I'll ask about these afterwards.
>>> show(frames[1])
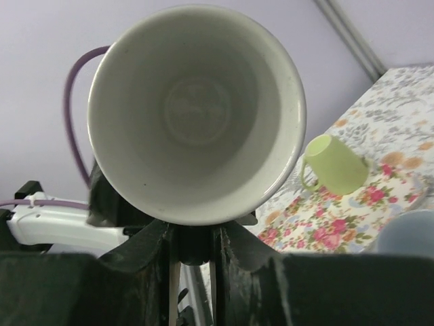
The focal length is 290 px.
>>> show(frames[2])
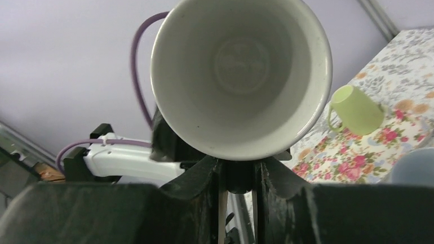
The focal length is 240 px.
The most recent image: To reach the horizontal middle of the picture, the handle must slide left.
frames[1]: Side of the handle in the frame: right.
